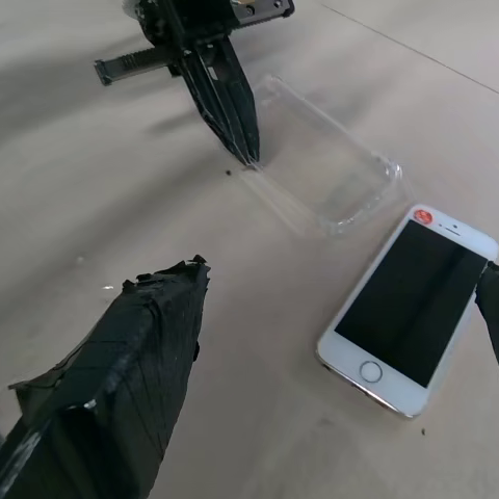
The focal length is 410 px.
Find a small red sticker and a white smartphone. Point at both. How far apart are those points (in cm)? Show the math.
Small red sticker: pixel (423, 215), depth ≈ 24.4 cm
White smartphone: pixel (389, 340), depth ≈ 19.8 cm
Gap across the image ≈ 7.1 cm
Depth gap = 24.4 - 19.8 = 4.6 cm
Straight-line distance = √(gap across the image² + depth gap²) = √(7.1² + 4.6²) = 8.5 cm
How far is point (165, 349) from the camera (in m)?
0.075
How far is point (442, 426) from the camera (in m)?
0.180
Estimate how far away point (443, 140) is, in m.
0.291
